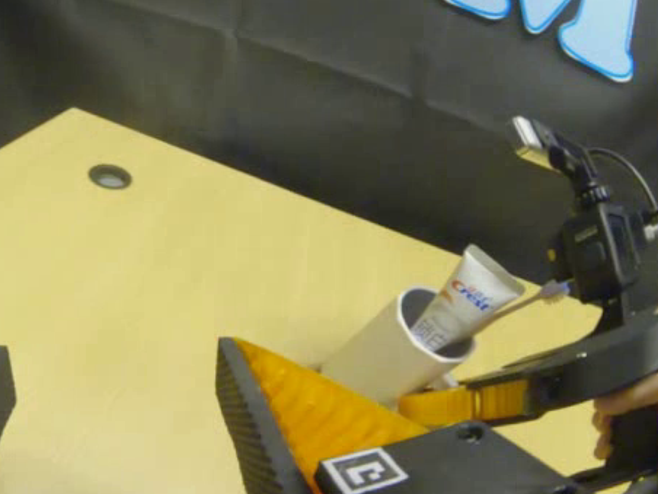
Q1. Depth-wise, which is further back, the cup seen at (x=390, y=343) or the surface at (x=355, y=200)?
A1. The surface at (x=355, y=200)

